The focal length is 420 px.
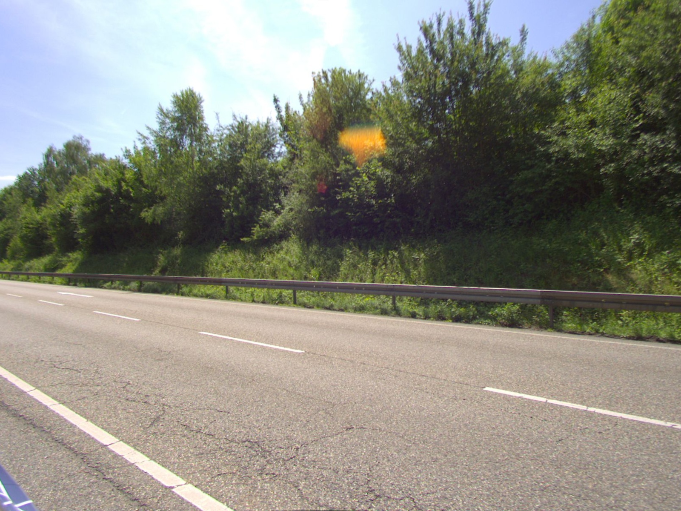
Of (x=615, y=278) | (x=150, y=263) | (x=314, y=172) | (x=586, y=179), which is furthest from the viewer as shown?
(x=150, y=263)

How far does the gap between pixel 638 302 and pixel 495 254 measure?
13.9 feet

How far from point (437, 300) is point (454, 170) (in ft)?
17.9

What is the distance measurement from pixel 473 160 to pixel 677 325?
7.76 meters

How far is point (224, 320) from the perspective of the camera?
10391 millimetres

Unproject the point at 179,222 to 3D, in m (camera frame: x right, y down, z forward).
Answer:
(-9.52, -1.87, 24.84)

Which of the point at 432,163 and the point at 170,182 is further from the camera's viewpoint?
the point at 170,182

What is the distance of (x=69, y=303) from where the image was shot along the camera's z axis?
15.3 meters

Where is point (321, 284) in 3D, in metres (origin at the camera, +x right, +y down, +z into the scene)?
(-0.59, 0.88, 13.42)

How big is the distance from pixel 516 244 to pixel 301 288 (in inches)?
264

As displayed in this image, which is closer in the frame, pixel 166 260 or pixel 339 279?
pixel 339 279

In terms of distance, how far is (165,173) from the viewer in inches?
987

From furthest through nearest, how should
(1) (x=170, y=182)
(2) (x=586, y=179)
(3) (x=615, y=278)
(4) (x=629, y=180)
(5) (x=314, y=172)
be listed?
(1) (x=170, y=182) > (5) (x=314, y=172) > (2) (x=586, y=179) > (4) (x=629, y=180) > (3) (x=615, y=278)

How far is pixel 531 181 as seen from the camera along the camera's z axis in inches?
510

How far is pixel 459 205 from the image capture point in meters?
14.9

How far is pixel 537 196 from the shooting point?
13.3 m

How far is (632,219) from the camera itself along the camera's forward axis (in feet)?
37.7

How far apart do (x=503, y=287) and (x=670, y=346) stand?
467cm

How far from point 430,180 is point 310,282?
5580 mm

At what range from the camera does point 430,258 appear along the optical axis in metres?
13.6

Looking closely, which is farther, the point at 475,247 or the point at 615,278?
the point at 475,247

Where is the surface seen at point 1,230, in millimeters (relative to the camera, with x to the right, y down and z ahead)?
(-52623, -3729, 64027)

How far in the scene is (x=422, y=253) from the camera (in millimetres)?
13664
